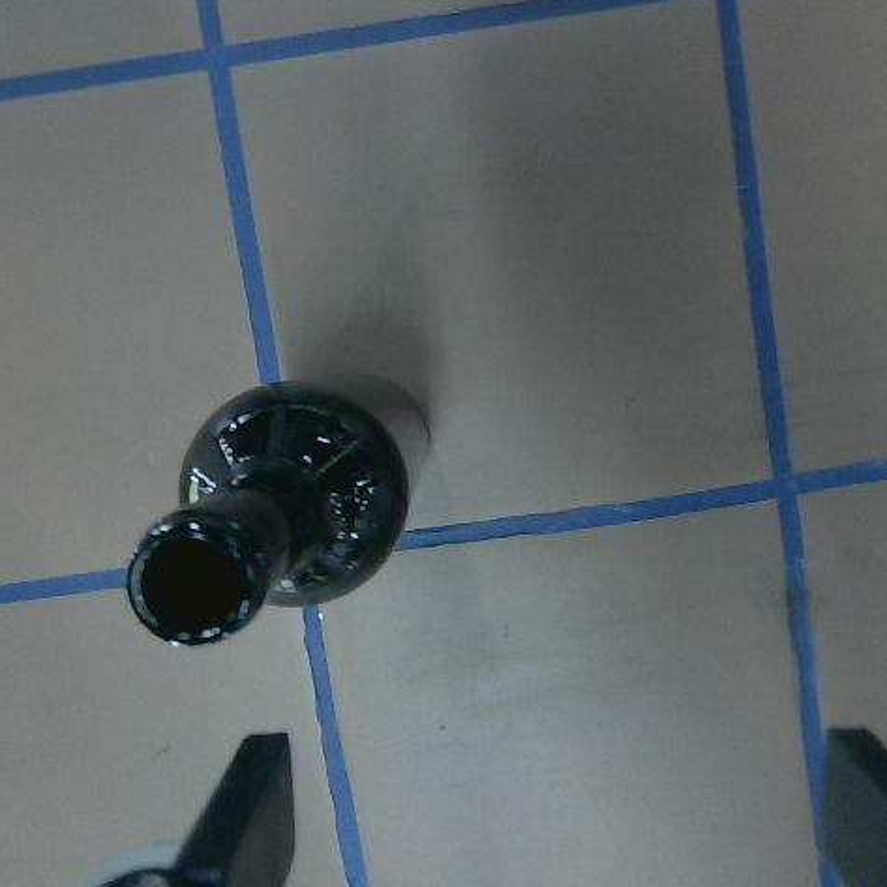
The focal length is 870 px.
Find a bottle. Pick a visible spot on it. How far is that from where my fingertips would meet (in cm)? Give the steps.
Where the fingertips would meet: at (550, 751), depth ~ 16.0 cm
Bottle: at (297, 469), depth ~ 24.5 cm
Forward = object depth - fingertip depth = 24.5 - 16.0 = 8.5 cm
Right of the fingertips ~ -6.5 cm
Down from the fingertips ~ -4.9 cm
Distance = sqrt(forward**2 + right**2 + down**2) = sqrt(8.5**2 + (-6.5)**2 + (-4.9)**2) = 11.8 cm
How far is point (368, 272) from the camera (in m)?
0.416
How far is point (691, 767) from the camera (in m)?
0.442
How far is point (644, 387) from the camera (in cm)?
42.2
